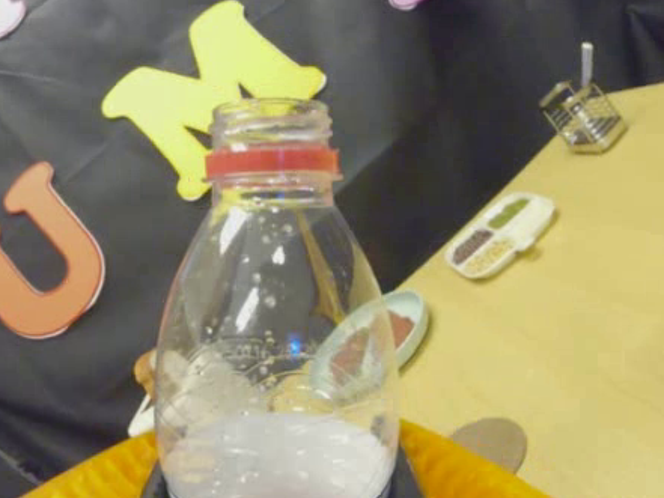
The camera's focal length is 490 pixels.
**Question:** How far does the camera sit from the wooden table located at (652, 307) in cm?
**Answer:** 35.7 centimeters

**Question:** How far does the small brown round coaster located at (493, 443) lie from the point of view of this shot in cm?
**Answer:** 36.2 centimeters

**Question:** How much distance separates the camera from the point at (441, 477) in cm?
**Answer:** 10.6 centimeters

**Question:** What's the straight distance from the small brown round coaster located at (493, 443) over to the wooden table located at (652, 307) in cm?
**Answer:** 18.8 centimeters

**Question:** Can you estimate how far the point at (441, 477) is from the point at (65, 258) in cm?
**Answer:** 86.6 centimeters

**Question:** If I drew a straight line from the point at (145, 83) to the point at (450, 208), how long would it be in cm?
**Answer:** 61.0 centimeters

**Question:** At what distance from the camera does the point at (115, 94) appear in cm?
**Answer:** 80.0 centimeters

